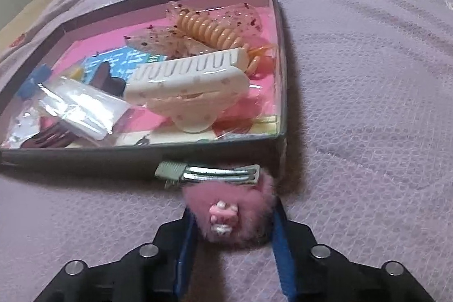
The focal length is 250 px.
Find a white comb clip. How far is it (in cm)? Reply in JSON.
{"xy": [189, 91], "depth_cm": 13.6}
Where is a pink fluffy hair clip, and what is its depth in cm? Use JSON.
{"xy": [232, 215], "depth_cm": 9.7}
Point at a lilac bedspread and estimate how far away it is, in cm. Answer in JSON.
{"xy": [412, 165], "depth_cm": 11.5}
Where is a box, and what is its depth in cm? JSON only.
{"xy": [103, 28], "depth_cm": 28.4}
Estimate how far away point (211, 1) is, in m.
0.256
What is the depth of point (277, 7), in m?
0.181
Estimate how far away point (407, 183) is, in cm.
11.0
